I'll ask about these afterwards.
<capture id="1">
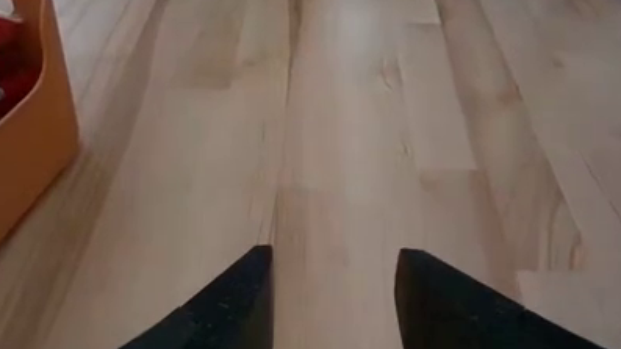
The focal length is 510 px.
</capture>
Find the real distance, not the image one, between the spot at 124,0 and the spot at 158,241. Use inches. 12
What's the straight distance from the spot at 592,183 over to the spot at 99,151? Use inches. 13
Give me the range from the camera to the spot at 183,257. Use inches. 11
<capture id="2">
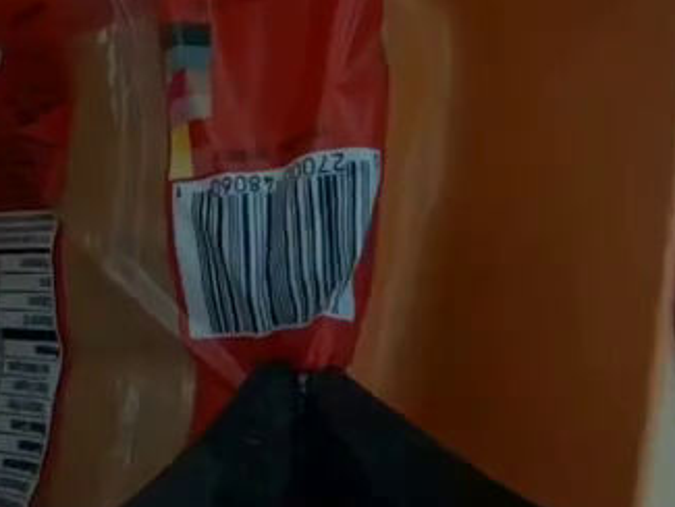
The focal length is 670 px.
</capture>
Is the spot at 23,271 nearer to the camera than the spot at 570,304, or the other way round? spot at 23,271
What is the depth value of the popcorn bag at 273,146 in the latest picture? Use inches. 4
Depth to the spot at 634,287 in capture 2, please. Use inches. 6
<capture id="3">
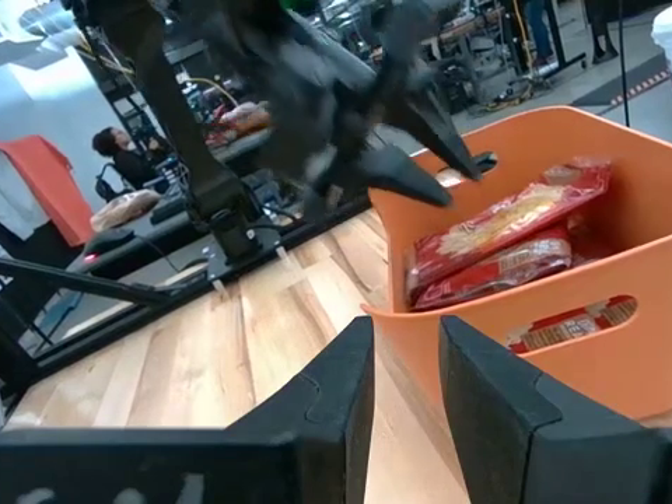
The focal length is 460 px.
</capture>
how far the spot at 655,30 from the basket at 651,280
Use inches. 95
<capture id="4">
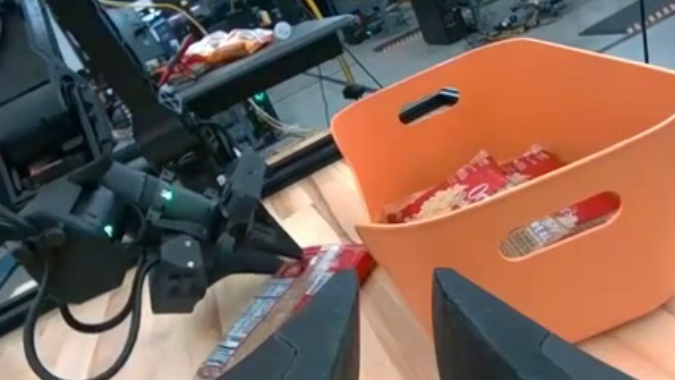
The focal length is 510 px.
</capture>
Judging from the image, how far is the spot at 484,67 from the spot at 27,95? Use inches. 14
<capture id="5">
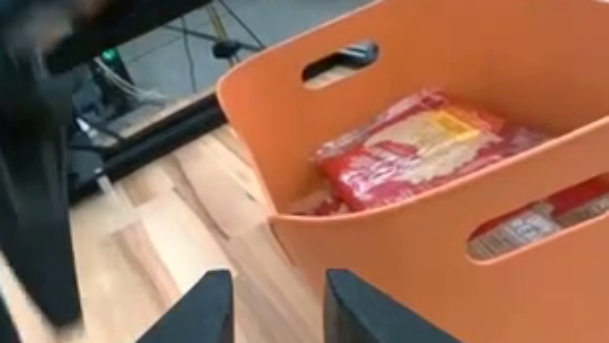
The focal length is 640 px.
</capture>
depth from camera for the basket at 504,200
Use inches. 9
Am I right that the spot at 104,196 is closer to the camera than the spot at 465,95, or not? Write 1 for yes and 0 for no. 0
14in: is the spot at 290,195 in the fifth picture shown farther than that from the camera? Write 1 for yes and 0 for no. 1
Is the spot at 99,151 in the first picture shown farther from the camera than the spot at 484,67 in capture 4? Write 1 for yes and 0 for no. 0
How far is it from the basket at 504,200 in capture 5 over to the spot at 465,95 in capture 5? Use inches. 8
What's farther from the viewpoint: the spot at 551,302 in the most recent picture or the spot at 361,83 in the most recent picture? spot at 361,83 in the most recent picture
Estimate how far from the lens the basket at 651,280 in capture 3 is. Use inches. 7
